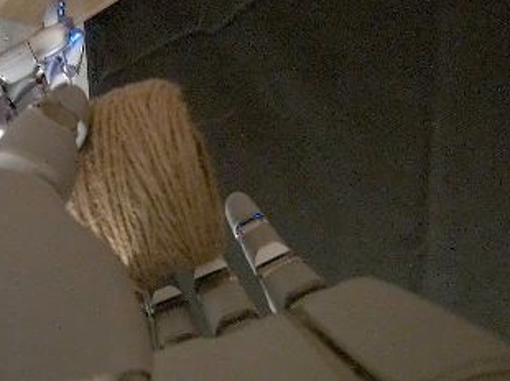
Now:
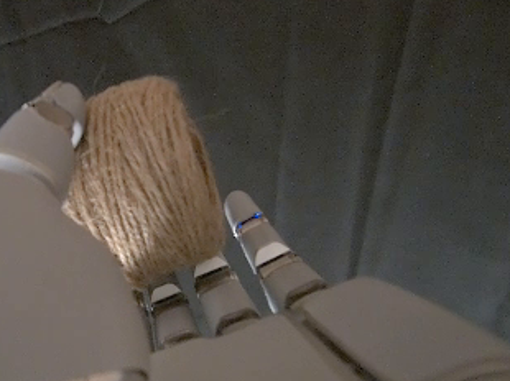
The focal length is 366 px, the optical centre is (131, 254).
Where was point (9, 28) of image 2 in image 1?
[111, 61]
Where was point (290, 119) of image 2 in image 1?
[441, 90]
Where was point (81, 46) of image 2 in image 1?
[183, 62]
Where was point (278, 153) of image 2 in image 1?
[428, 131]
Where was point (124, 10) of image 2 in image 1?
[228, 17]
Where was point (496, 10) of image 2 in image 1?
out of view
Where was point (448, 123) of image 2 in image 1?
out of view
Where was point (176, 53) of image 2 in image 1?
[290, 47]
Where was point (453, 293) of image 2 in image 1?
out of view
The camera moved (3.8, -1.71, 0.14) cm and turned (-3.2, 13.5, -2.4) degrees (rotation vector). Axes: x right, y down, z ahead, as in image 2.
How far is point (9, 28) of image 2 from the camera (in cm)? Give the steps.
In image 1: (111, 61)
Lens distortion: small, but non-square pixels can throw off triangulation
Estimated depth ≈ 74.2 cm
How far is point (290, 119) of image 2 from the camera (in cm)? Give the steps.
In image 1: (441, 90)
Lens distortion: small, but non-square pixels can throw off triangulation
Estimated depth ≈ 37.7 cm
